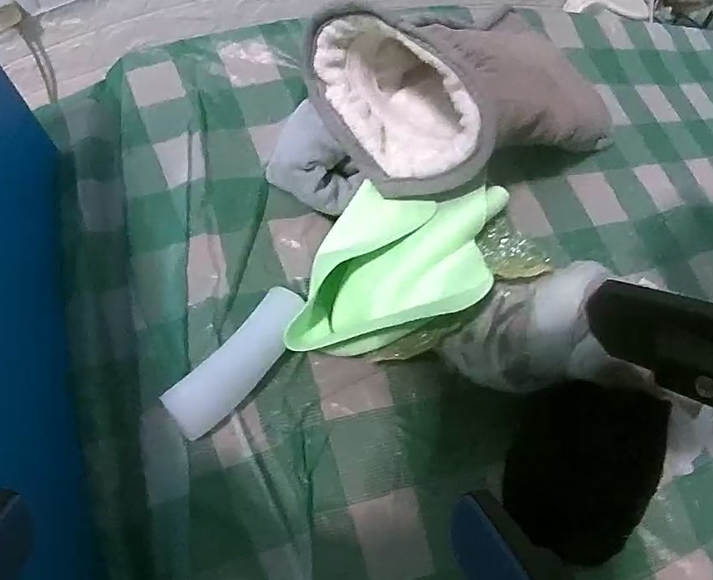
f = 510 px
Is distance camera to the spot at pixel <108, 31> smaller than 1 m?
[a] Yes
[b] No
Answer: [a] Yes
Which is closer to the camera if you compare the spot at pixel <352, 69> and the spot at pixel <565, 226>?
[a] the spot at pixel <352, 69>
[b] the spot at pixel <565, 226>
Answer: [a] the spot at pixel <352, 69>
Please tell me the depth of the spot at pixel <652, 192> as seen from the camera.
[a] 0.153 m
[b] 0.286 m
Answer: [b] 0.286 m
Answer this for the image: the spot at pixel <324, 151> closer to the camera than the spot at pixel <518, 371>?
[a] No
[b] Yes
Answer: [a] No
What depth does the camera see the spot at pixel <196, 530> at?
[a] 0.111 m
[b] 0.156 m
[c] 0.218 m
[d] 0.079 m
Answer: [b] 0.156 m
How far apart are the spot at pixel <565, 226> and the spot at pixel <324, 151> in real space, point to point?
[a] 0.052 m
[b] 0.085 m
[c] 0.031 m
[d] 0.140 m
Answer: [d] 0.140 m
